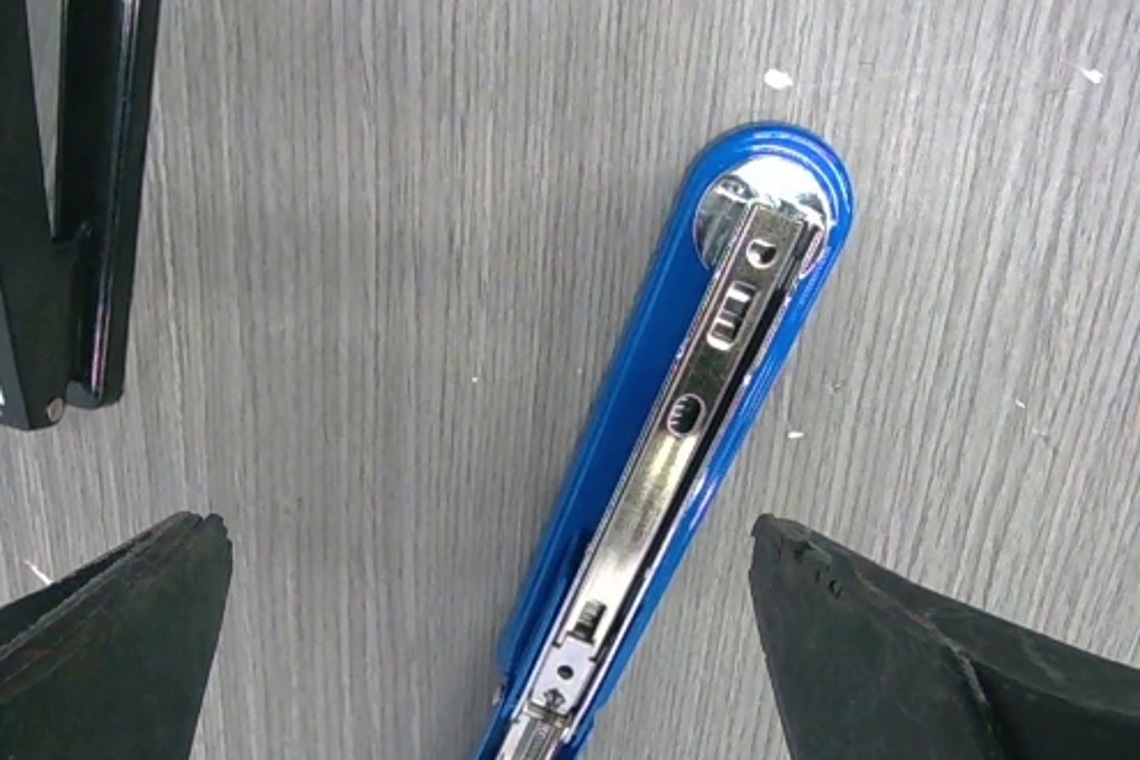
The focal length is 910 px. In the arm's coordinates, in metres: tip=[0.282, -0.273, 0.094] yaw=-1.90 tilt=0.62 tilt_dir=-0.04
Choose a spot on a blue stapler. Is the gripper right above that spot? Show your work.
Blue stapler: at (763, 213)
Spot straight below the gripper: (552, 410)
Error right in the image ≈ 0.044 m
Error up in the image ≈ 0.050 m
Image right, in the arm's axes = (cos(yaw), sin(yaw)) = (cos(-1.90), sin(-1.90)) = (-0.323, -0.946)
Image up, in the arm's axes = (-sin(yaw), cos(yaw)) = (0.946, -0.323)
Move = error right × image right + error up × image up = 0.044 × (-0.323, -0.946) + 0.050 × (0.946, -0.323) = (0.033, -0.058) m
New position = tip + move = (0.282, -0.273) + (0.033, -0.058) = (0.315, -0.331) m
Length of the move = √(0.033² + (-0.058)²) = 0.067 m
Lined up (within 0.02 m)? 0.067 ≥ 0.02, so no
